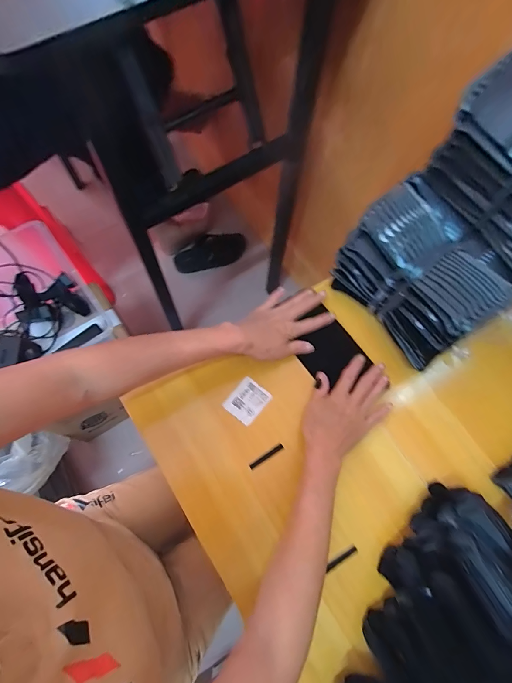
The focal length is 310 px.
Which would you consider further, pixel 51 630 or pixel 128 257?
pixel 128 257

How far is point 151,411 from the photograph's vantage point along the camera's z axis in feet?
1.473

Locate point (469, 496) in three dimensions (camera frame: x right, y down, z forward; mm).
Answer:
(254, 191, 350)

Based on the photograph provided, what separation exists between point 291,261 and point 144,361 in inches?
32.53

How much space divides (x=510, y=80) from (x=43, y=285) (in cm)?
81.6

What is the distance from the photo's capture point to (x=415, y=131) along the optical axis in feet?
2.527

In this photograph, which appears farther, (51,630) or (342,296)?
(342,296)

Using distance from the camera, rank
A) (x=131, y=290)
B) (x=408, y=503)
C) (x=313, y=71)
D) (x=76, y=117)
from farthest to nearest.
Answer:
(x=131, y=290)
(x=76, y=117)
(x=313, y=71)
(x=408, y=503)

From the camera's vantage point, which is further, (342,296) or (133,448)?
(133,448)

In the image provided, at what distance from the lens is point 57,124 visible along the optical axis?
2.125ft

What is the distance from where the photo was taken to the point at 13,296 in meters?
0.681

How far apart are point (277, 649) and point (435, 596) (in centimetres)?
19.8

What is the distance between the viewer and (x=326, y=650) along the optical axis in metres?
0.318

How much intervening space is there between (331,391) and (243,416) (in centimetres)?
13.1

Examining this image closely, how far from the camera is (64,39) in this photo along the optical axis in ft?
1.155

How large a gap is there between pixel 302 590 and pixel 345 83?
83.8 centimetres

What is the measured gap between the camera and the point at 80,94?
60.9 centimetres

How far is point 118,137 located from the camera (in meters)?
0.737

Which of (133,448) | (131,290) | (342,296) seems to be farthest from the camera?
(131,290)

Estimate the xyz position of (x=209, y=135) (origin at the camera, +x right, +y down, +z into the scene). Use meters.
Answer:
(-0.177, -0.706, 1.322)

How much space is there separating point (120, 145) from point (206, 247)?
42.8 cm

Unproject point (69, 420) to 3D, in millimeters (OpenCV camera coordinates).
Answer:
(-464, 209, 738)

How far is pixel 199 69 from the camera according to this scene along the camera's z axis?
1.078m
